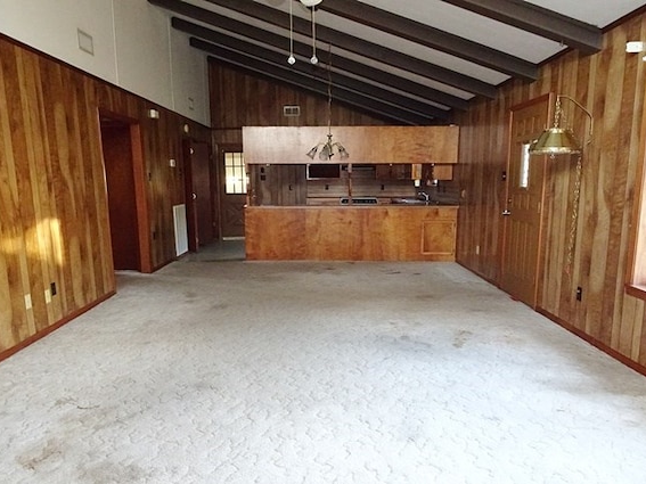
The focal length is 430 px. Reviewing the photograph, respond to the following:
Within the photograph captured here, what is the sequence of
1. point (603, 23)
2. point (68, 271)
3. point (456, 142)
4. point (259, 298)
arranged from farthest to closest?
point (456, 142), point (259, 298), point (68, 271), point (603, 23)

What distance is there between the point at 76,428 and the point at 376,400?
170 centimetres

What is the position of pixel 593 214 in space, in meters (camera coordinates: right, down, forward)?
(2.17, -0.22, 3.52)

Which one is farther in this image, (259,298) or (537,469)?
(259,298)

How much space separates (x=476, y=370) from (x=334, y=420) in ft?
3.91

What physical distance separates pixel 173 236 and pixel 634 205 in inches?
238

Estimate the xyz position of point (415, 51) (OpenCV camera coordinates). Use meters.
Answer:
(1.09, -2.25, 5.13)

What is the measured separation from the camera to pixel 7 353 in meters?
3.25

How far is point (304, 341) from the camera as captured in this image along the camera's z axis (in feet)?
11.8

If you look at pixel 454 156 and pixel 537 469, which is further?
pixel 454 156

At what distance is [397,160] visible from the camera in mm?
6971

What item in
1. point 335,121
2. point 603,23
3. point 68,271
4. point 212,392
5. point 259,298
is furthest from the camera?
point 335,121

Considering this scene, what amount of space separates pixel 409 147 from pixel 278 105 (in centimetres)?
359

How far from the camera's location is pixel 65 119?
406cm

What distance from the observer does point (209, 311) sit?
4399 mm

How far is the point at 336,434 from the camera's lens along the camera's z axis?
2295 mm

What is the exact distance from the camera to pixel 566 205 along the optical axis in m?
3.90

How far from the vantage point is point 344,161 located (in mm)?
6934

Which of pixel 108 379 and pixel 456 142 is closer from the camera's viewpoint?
pixel 108 379

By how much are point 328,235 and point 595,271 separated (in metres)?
4.09

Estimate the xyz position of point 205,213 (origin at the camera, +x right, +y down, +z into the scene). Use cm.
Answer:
(-240, -58, 880)

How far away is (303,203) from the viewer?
9454 millimetres

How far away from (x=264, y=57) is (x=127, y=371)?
5.63 m
